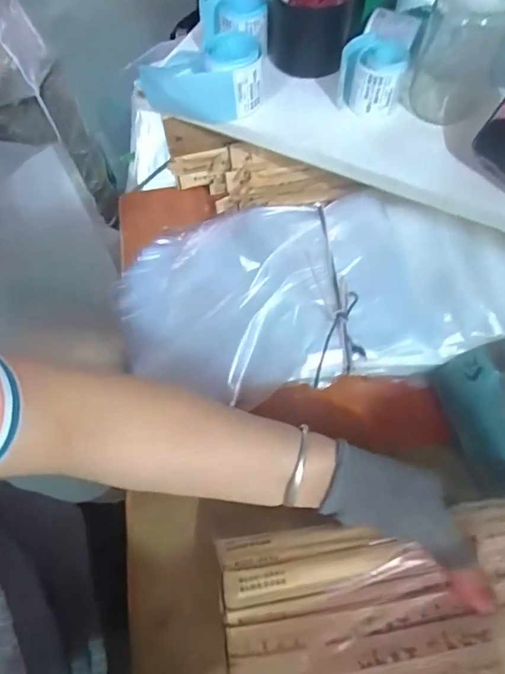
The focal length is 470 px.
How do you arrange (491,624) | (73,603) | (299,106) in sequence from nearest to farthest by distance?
1. (491,624)
2. (73,603)
3. (299,106)

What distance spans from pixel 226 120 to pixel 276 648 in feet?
1.576

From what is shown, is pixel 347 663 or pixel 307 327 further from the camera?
pixel 307 327

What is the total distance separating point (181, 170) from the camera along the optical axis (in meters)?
0.583

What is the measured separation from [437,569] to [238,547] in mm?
142

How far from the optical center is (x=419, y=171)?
1.509ft

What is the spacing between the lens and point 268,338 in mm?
463

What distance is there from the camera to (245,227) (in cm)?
51.3

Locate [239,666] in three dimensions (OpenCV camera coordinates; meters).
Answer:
(-0.009, 0.221, 0.313)

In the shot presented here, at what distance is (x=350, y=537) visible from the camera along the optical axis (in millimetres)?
339

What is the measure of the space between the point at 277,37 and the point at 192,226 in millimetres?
220

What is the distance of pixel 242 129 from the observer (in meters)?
0.491

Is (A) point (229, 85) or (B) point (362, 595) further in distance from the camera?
(A) point (229, 85)

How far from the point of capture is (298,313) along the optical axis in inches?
18.28

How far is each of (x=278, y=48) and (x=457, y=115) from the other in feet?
0.674

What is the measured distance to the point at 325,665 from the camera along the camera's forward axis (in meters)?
0.298

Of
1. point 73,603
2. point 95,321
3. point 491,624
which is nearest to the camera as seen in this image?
point 491,624

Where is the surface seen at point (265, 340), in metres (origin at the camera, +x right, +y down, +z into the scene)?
(0.013, 0.003, 0.463)

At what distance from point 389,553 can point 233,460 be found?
0.414 feet

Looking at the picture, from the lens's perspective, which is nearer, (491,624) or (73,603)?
(491,624)

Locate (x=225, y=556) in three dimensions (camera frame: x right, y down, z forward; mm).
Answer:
(-20, 166, 353)

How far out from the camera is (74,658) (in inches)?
16.01

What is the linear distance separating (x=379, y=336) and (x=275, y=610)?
258mm
